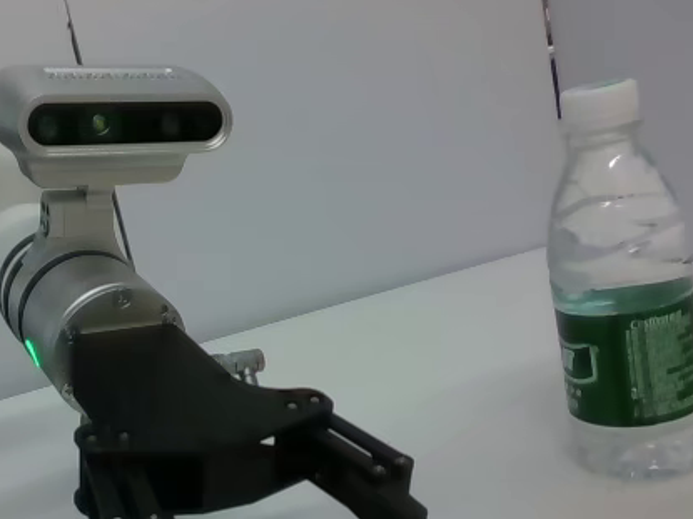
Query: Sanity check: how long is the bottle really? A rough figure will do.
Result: At its longest, the bottle measures roughly 0.18 m.
